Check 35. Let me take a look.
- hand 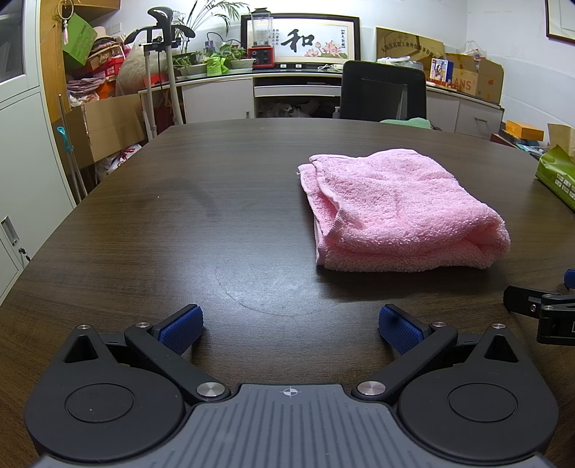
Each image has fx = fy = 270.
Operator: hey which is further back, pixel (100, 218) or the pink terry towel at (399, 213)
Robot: pixel (100, 218)
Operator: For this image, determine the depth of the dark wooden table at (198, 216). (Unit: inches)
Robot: 9.7
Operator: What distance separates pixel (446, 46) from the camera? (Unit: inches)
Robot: 60.1
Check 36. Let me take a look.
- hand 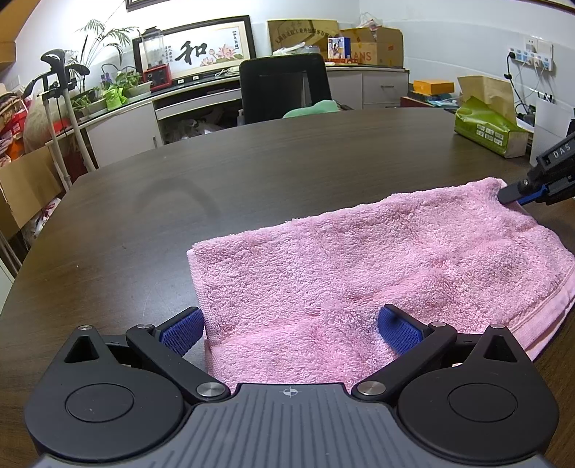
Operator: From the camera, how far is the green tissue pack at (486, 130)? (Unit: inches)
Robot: 14.9
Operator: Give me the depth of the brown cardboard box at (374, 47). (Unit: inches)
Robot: 58.7
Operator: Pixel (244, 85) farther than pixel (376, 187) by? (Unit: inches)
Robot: 34.5
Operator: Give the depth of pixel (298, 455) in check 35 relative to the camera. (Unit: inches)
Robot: 1.6
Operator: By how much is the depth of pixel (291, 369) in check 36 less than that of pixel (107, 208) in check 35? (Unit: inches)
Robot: 6.1
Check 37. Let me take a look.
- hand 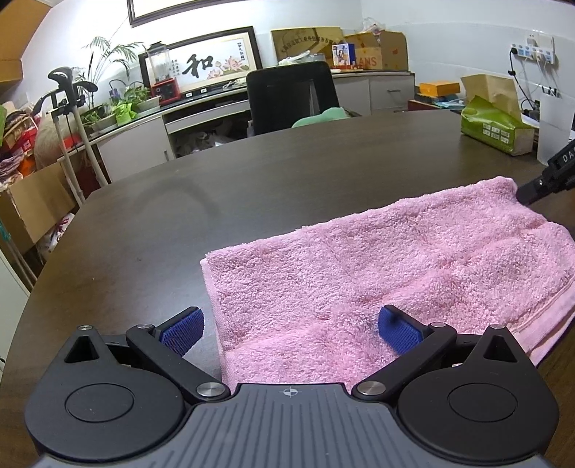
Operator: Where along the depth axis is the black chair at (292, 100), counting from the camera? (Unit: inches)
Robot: 49.8
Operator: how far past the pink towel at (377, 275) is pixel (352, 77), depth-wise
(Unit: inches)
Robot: 51.6
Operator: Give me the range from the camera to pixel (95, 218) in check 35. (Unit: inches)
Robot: 9.9
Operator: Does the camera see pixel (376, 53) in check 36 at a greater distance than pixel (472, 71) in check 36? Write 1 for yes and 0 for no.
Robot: 1
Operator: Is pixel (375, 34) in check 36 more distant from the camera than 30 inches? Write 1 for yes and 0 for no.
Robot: 1
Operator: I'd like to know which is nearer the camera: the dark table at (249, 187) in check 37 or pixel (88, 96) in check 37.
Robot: dark table at (249, 187) in check 37
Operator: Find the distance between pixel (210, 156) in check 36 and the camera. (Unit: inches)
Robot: 16.3
